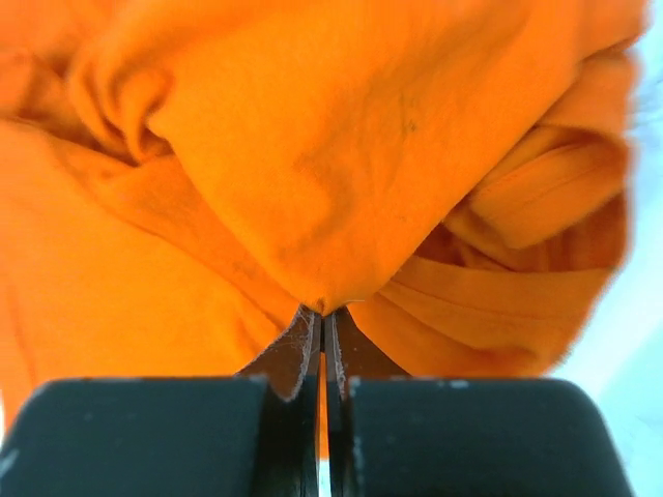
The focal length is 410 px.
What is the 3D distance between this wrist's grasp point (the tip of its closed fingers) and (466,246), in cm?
6.1

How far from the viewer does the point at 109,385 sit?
34 mm

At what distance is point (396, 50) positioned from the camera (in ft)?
0.38

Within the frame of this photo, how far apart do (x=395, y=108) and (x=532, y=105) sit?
1.66 inches

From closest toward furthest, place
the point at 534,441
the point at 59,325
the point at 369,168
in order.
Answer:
the point at 534,441 → the point at 369,168 → the point at 59,325

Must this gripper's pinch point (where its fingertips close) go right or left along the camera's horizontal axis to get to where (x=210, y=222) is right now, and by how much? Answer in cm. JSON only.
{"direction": "left", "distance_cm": 4.4}

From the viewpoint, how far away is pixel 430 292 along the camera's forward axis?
16.2 centimetres

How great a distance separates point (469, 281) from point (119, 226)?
0.14m

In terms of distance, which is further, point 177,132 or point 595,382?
point 595,382

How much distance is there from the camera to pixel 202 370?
0.606 ft

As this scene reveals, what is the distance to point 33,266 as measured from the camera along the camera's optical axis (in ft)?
0.59

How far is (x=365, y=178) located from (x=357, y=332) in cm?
5.1

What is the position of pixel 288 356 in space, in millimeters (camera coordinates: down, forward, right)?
(24, 89, -9)

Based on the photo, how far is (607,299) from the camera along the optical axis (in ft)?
0.55

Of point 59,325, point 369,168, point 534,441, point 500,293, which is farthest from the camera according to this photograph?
point 59,325

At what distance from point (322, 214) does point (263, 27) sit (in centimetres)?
6.0

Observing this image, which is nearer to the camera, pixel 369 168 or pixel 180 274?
pixel 369 168

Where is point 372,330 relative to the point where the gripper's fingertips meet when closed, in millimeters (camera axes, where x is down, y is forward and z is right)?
(14, 26, 20)

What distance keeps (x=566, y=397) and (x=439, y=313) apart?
13.3cm

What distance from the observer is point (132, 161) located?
15.6cm

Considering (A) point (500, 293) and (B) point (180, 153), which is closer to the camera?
(B) point (180, 153)

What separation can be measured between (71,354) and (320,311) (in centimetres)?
14.0

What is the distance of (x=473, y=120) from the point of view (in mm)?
128

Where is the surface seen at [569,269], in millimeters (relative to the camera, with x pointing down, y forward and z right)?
(8, 150, 90)

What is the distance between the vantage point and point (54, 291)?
0.595 ft

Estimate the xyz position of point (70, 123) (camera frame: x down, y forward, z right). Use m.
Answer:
(-0.051, 0.163, -0.105)

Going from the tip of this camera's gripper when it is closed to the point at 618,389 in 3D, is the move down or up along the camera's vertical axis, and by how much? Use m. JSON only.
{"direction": "down", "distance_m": 0.039}
